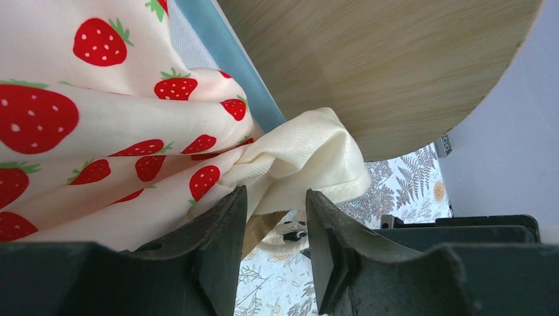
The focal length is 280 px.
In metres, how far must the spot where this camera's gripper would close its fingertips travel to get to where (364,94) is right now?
0.089

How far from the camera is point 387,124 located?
0.604 feet

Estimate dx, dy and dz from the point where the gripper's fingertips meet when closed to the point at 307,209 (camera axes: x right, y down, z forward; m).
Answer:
(0.015, 0.005, -0.010)

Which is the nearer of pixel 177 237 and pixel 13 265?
pixel 13 265

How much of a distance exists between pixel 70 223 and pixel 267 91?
141 mm

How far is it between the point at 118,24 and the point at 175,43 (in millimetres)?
82

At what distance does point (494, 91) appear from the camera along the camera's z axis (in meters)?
0.491

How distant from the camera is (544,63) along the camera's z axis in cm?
43.1

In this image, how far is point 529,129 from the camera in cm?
47.9

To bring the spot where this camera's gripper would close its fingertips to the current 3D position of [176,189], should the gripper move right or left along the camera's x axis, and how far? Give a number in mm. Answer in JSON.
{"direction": "left", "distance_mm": 38}

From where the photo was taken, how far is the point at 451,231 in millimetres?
151

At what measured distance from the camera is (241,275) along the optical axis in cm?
29.8

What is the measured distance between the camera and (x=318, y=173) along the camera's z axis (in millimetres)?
151

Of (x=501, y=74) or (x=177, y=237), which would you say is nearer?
(x=177, y=237)

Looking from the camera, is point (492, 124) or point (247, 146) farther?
point (492, 124)

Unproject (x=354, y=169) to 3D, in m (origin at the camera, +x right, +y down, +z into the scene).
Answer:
(0.040, 0.005, 0.153)

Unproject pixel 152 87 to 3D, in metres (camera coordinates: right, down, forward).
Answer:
(-0.048, -0.028, 0.106)

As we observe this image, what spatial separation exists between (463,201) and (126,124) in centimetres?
70.4

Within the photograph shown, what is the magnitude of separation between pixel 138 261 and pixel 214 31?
6.77 inches

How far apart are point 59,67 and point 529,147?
64.5cm

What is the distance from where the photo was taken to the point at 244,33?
223 millimetres

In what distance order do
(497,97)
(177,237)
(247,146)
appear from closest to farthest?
(177,237)
(247,146)
(497,97)

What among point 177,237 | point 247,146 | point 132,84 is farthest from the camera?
point 247,146

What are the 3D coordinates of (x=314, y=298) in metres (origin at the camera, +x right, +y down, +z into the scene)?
(0.042, 0.172, 0.352)

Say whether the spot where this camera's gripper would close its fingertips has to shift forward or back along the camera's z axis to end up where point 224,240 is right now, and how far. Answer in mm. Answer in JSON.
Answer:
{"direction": "back", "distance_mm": 58}

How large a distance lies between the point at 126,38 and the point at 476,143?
2.060 ft

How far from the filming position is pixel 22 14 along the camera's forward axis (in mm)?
85
